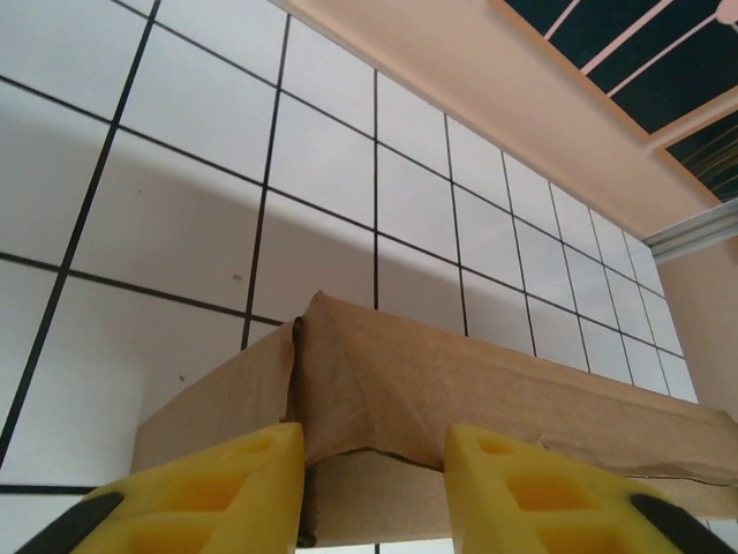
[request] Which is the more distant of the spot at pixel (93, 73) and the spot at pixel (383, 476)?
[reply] the spot at pixel (93, 73)
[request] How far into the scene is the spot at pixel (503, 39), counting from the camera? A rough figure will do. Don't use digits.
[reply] forty-eight centimetres
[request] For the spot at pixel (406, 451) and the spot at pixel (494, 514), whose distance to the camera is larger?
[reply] the spot at pixel (406, 451)
